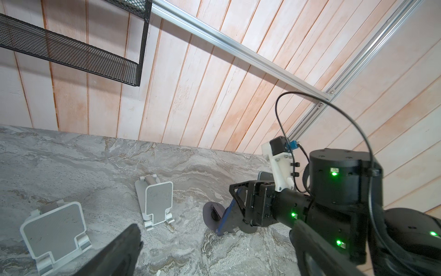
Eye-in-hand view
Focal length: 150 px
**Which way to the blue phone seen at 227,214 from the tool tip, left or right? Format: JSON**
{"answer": "right"}

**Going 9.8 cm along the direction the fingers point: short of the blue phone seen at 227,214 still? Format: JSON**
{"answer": true}

